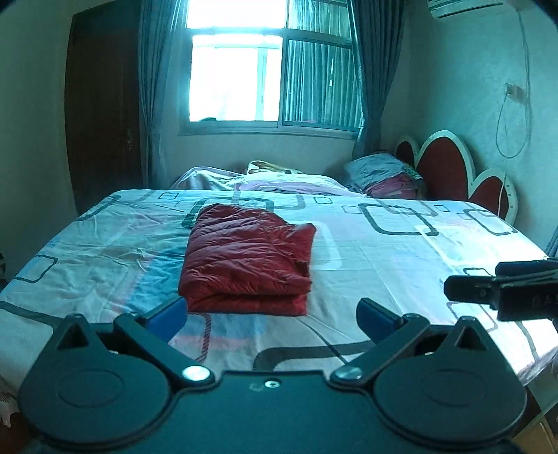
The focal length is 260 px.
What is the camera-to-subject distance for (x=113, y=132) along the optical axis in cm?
172.6

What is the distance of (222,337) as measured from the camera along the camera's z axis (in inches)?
12.73

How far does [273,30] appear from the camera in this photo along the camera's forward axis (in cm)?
164.3

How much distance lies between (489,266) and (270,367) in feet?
2.161

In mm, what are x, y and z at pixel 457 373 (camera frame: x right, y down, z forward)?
(50, 37, 51)

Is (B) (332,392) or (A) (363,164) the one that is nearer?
(B) (332,392)

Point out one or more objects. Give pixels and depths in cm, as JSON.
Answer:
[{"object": "bed", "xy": [400, 251], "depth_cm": 59.5}]

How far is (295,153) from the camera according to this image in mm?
2074

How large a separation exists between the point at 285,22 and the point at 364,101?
0.954 meters

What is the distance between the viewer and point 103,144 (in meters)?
1.754

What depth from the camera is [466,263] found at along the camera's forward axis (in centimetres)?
55.4

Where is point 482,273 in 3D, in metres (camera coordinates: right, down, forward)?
(0.533, 0.094, 0.510)

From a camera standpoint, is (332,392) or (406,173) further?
(406,173)

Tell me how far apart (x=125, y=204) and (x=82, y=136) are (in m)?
1.694

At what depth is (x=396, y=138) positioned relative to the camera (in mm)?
2057

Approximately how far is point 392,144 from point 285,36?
131.5cm

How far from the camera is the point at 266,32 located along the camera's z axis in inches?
64.77

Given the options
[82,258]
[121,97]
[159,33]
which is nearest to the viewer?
[82,258]
